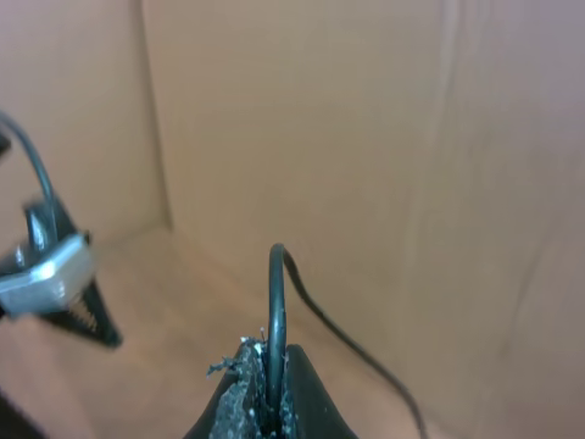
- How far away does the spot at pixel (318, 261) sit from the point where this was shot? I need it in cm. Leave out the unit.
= 66.2
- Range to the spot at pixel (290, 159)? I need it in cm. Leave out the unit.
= 62.8
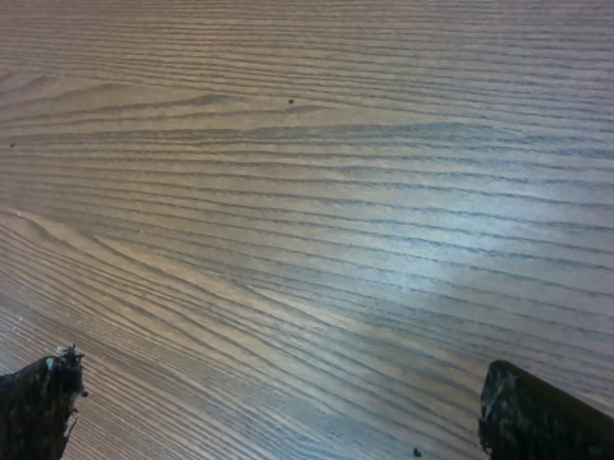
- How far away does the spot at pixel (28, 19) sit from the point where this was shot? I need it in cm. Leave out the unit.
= 36.7
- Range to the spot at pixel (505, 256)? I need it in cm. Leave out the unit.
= 21.6
